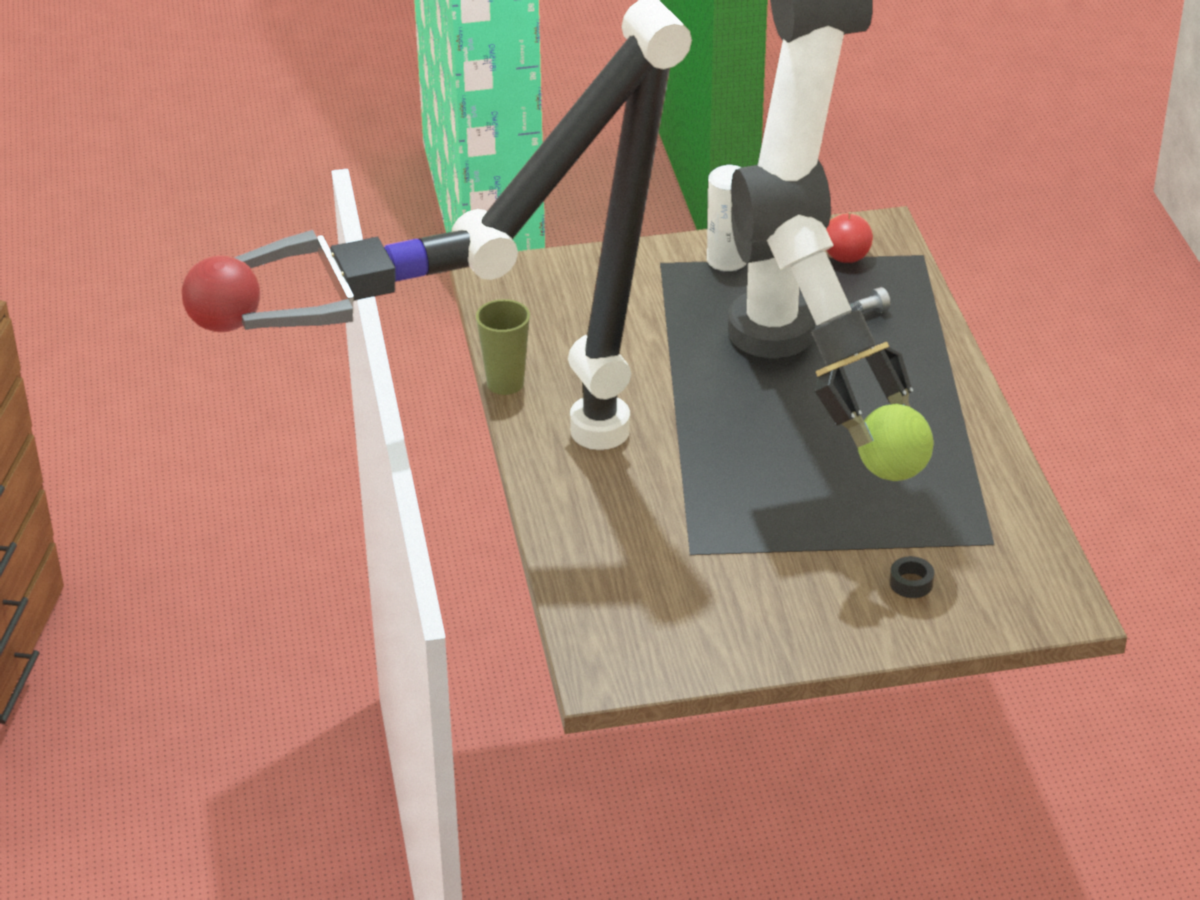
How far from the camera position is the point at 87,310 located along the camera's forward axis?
14.788ft

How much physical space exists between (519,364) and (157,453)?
1365 millimetres

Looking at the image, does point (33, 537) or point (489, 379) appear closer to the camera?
point (489, 379)

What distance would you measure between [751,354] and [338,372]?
4.723 ft

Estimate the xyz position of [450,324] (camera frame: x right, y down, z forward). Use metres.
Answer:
(-0.269, -0.226, 4.467)

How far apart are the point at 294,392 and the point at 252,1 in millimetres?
1380

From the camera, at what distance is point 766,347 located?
10.036 feet

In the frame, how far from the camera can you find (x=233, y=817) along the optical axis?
3564 mm

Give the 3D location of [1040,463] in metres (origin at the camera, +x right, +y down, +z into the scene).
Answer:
(0.737, 0.023, 4.157)

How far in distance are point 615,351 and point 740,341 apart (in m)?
0.26

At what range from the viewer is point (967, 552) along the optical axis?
2799 mm

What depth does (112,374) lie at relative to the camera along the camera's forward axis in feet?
14.31

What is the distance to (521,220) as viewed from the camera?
2671mm

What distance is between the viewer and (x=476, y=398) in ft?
14.12

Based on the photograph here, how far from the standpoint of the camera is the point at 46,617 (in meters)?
3.85

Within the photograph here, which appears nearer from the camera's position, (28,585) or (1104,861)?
(1104,861)

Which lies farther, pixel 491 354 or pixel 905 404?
pixel 491 354

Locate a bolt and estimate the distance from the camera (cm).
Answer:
(873, 302), 312.8 cm
